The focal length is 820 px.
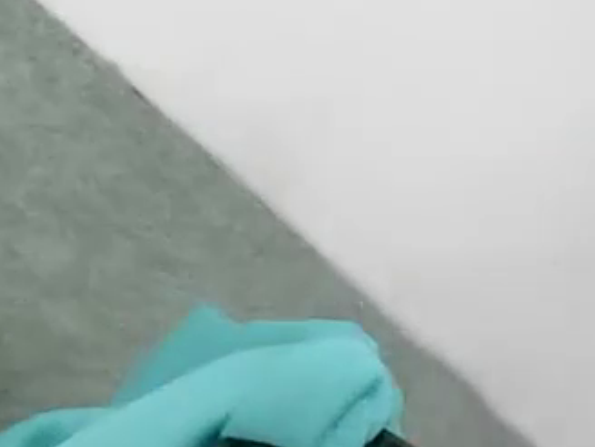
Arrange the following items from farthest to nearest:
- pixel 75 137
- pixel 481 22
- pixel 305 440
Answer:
pixel 75 137, pixel 481 22, pixel 305 440

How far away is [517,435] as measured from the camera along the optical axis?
54.7 centimetres

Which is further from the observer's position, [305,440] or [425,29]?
[425,29]

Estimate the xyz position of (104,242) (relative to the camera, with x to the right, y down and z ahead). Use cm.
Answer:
(-10.8, 1.1, 47.5)

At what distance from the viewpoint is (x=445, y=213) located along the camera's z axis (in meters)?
0.501

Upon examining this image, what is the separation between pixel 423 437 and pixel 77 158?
0.269m

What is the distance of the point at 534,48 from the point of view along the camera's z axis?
0.440 m

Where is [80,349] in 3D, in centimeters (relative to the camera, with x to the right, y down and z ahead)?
(-11.1, 6.5, 43.2)

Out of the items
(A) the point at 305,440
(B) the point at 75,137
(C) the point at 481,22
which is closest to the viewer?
(A) the point at 305,440

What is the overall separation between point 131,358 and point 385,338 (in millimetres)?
175

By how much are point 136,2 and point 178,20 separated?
32 millimetres

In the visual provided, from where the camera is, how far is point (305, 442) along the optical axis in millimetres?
123

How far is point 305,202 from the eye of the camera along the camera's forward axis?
1.778ft

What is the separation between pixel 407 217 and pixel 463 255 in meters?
0.043

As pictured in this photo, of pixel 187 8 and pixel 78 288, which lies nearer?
pixel 78 288

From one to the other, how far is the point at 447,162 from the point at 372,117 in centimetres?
5.2

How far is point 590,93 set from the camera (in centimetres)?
43.7

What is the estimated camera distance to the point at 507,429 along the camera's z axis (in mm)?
546

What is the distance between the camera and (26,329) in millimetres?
424

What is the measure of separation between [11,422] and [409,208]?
10.08 inches

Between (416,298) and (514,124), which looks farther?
(416,298)

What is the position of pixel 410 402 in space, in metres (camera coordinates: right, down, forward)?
(0.073, 0.115, 0.517)

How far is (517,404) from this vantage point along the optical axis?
54.2cm
